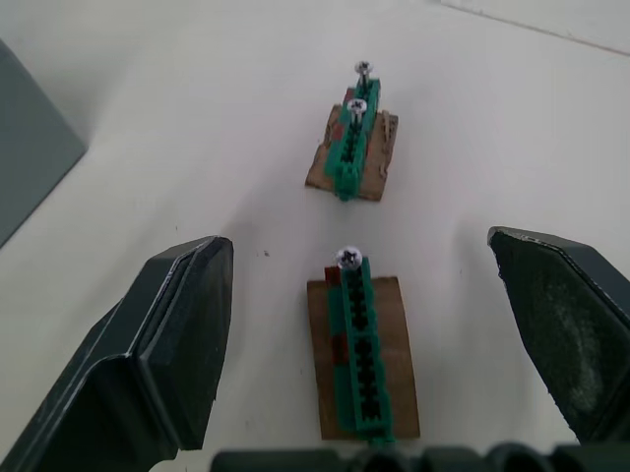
Question: how far away is the surface at x=222, y=247 from the camera in this shot
A: 93 mm B: 35 mm C: 57 mm
Answer: A

Question: So how far away from us is the surface at x=314, y=185 in this picture?
A: 138 mm B: 76 mm C: 249 mm
Answer: A

Question: What's the camera depth reading for the surface at x=570, y=383?
A: 69 mm B: 35 mm
Answer: A

